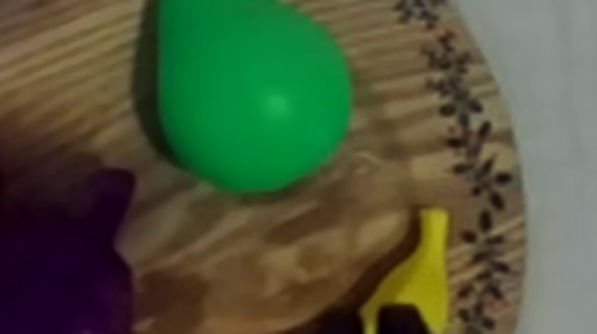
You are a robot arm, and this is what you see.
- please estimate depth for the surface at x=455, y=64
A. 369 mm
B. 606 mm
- A.
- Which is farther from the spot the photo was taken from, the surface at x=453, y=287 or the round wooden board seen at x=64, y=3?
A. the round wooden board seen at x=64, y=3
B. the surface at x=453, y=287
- B.
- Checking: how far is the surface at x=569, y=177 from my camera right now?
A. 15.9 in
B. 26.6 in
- A.
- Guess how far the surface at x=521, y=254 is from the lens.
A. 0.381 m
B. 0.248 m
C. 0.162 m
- A.
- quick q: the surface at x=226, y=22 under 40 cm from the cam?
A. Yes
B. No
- A.
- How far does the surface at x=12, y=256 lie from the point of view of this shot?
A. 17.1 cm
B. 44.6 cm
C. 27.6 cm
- C.
